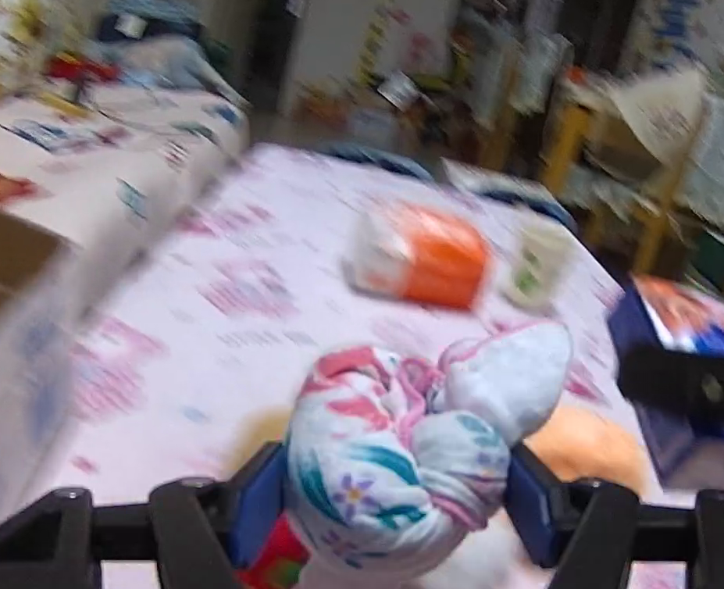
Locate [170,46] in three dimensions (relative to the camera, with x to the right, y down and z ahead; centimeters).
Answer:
(-60.4, -77.6, 164.5)

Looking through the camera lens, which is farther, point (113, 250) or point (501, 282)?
point (113, 250)

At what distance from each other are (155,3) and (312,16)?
6.740 ft

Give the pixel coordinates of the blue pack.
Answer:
[682,333]

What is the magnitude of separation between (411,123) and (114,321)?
140.28 inches

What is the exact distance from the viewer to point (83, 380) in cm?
31.5

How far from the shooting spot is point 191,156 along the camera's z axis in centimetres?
118.7

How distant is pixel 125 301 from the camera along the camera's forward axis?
1.338ft

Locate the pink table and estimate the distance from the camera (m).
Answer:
(245,318), 0.428 m

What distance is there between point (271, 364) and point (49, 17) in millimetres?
1463

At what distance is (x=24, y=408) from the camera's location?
0.665 ft

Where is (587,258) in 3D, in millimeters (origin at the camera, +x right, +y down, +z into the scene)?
(342, -57, 844)

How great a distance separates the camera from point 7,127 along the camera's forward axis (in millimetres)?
990

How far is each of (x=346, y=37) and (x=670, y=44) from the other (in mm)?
2056

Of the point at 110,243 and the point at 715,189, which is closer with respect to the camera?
the point at 110,243

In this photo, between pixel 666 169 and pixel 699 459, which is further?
pixel 666 169

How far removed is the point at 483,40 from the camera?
3.889m

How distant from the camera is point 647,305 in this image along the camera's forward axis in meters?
0.153

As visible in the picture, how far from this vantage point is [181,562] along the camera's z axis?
7.2 centimetres
